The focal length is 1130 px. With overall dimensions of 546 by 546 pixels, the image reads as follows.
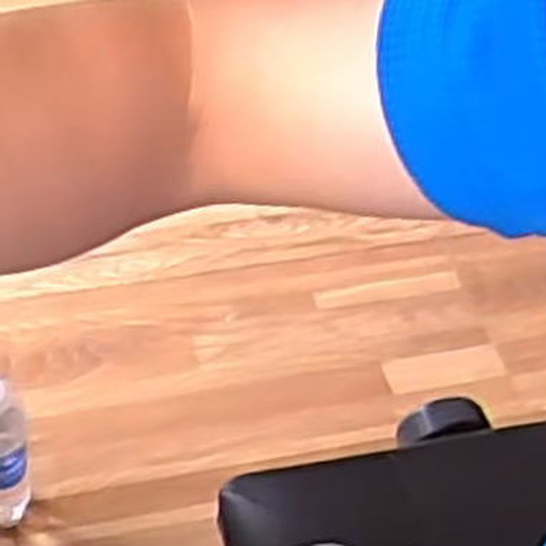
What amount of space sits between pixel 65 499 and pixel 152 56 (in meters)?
0.912

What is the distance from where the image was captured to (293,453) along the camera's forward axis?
4.244ft

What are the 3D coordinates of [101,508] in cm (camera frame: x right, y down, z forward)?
(-18.2, 24.9, 119.4)

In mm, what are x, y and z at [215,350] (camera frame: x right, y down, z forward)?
(-67, 90, 1320)

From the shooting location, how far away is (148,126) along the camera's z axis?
14.16 inches

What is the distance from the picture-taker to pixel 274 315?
1362 millimetres

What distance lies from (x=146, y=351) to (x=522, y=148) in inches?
39.69

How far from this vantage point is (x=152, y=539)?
3.885 feet

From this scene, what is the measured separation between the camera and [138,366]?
1.287 m

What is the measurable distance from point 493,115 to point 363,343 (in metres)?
1.069

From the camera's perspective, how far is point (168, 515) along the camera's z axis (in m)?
1.204

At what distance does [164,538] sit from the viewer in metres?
1.188

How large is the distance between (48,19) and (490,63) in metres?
0.137

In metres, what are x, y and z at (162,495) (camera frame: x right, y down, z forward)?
(-0.119, 0.238, 1.217)

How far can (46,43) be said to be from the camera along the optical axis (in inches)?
13.65

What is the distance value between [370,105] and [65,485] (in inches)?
36.91

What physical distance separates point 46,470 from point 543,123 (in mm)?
984

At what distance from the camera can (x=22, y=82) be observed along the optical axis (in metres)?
0.335
